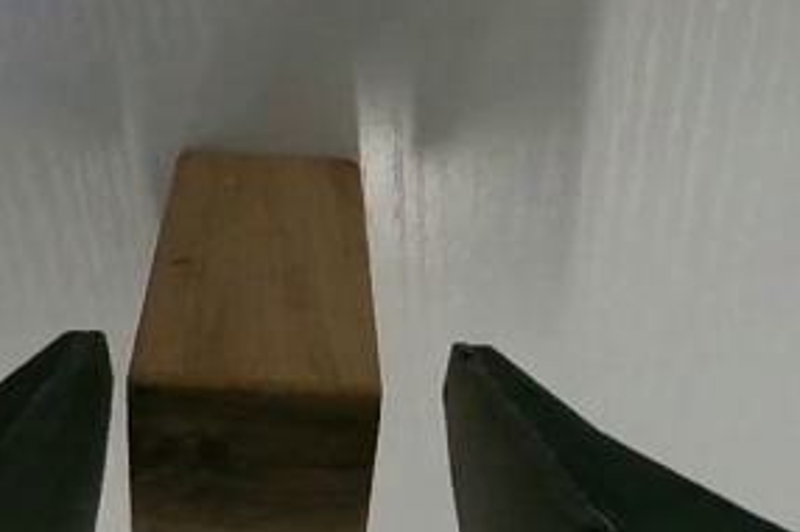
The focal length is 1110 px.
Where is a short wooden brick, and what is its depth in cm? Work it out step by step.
Position in the image: (255, 337)
Edges: (136, 351), (379, 366)
Apparent size = sqrt((379 - 136)**2 + (366 - 351)**2) = 243 px
Real size ~ 2.8 cm
Distance = focal length * real size / apparent size = 1110 * 2.8 / 243 = 12.8 cm
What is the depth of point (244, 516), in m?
0.13
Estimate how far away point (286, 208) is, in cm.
16.0
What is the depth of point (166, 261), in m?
0.15
